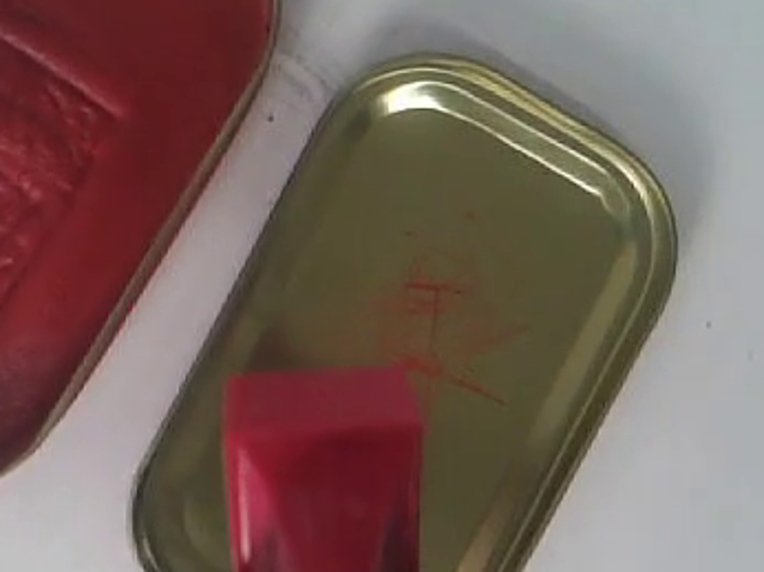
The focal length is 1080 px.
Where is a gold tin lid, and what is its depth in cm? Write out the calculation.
Position in the image: (462, 235)
Opposite edges: (234, 288), (573, 469)
Size in the image = √((573 - 234)² + (469 - 288)²) = 384 px
True size ≈ 8.6 cm
Distance = focal length × true size / size in the image = 1080 × 8.6 / 384 = 24.2 cm
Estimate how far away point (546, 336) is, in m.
0.247
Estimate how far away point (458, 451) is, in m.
0.247
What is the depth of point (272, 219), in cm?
23.6
